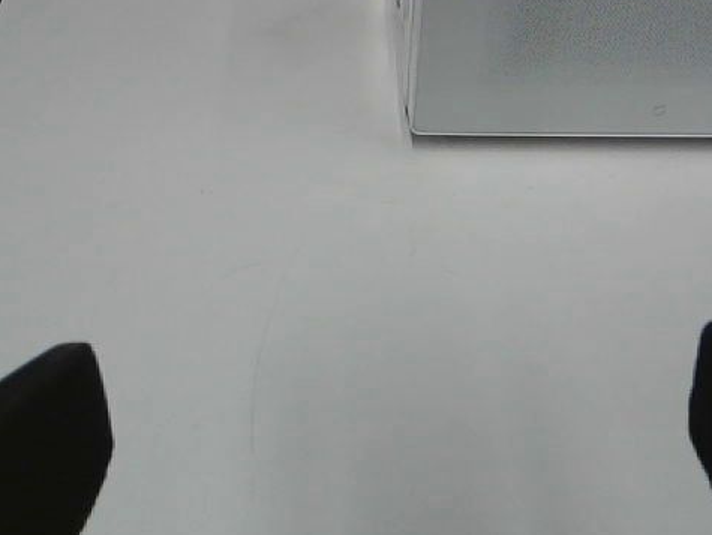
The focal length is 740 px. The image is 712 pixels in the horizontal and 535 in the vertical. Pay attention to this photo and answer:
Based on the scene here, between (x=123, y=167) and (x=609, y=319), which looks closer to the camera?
(x=609, y=319)

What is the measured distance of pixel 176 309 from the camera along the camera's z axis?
0.444 meters

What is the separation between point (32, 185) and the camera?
51.0 centimetres

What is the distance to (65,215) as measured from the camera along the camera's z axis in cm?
49.3

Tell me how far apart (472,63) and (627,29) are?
9.9 cm

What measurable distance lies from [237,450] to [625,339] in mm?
227

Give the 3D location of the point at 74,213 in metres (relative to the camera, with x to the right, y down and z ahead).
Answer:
(-0.182, -0.035, 0.493)

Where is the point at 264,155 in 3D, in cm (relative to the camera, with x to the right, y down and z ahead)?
(-6.5, -8.0, 53.0)

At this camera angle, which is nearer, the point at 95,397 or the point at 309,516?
the point at 95,397

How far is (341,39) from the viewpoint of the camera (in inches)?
24.49

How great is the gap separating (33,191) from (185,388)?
193mm

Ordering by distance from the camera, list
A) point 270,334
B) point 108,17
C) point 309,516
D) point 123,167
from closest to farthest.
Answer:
point 309,516 → point 270,334 → point 123,167 → point 108,17

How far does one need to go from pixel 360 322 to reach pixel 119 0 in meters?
0.403

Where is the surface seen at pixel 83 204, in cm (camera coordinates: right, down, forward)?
(-17.8, -4.2, 49.9)

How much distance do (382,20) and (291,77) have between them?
113 mm

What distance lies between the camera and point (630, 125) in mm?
515

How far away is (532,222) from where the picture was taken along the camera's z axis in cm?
48.8

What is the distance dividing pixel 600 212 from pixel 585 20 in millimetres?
127

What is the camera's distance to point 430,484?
0.374 meters

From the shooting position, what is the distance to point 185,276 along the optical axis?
460 millimetres

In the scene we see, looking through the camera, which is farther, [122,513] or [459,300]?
[459,300]

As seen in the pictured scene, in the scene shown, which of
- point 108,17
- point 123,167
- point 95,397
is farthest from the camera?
point 108,17

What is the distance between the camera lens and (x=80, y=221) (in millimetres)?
489
